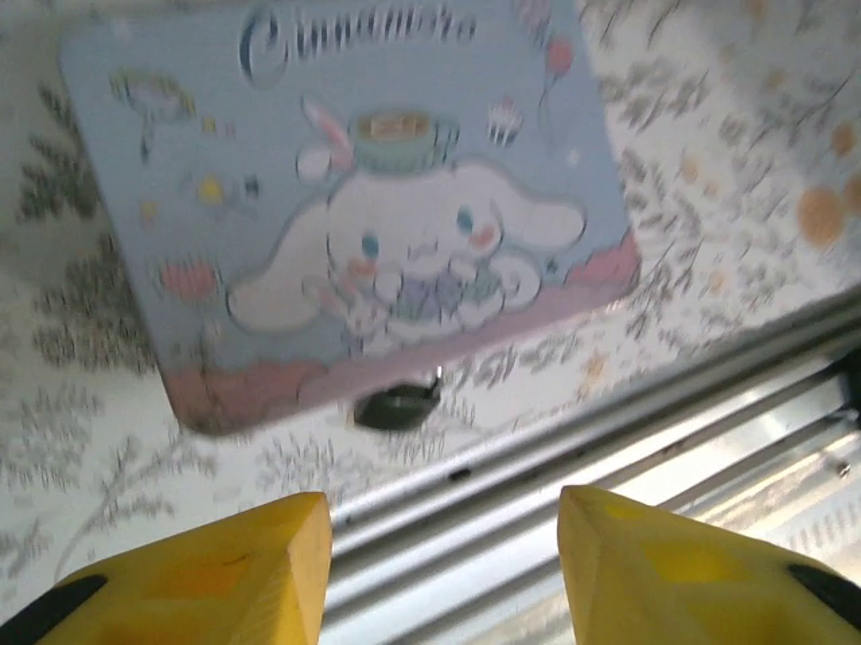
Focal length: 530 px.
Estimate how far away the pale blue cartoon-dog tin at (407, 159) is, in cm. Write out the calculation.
Physical size ≈ 17.2 cm
Endpoints: (117, 238), (601, 107)
Apparent size = √((601 − 117)² + (238 − 107)²) = 501 px
Depth = focal length × physical size ÷ apparent size = 530 × 17.2 ÷ 501 = 18.2 cm
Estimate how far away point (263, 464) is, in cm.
23.4
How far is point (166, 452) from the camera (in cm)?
22.2
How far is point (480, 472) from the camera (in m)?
0.268
